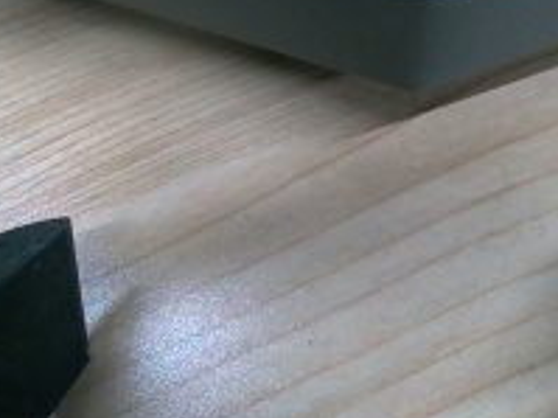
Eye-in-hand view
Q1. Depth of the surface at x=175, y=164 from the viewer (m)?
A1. 0.151 m

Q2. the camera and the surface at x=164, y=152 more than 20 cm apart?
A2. no

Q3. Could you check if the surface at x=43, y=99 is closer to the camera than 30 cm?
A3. yes

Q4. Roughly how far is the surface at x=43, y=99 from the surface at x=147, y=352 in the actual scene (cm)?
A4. 7.5 cm

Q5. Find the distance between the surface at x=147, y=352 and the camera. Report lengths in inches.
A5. 5.1 in

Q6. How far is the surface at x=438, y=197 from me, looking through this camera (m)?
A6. 0.146 m

